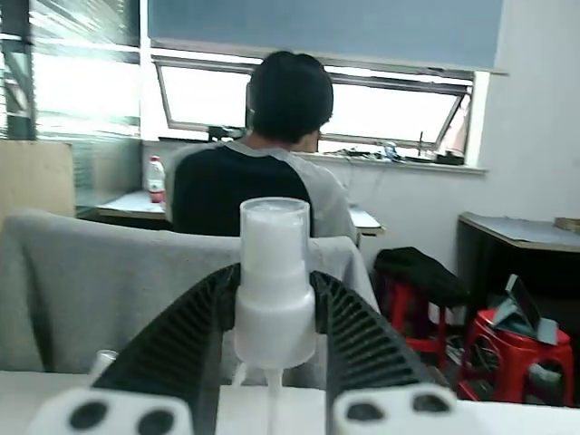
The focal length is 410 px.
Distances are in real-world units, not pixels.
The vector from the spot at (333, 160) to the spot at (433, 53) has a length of 0.77 m.
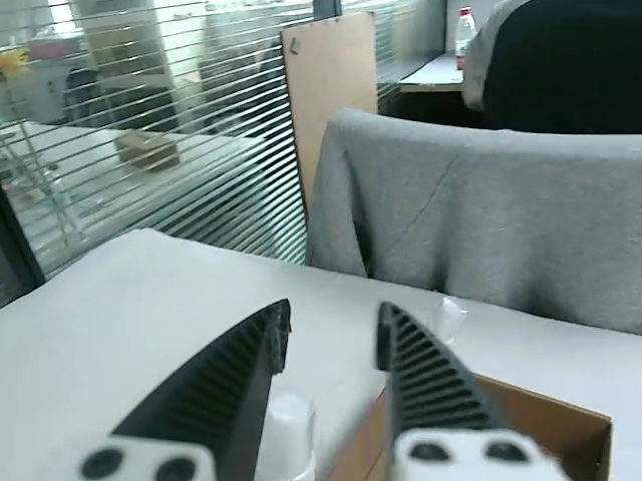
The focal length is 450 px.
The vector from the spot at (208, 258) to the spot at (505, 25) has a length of 0.65 m.
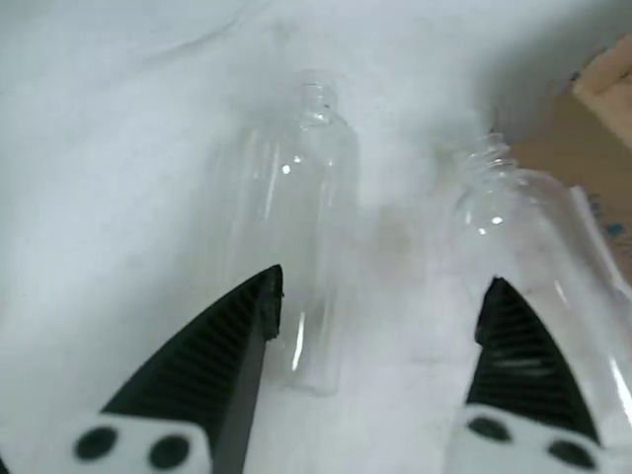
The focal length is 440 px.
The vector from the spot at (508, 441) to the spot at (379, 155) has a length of 0.14 m.
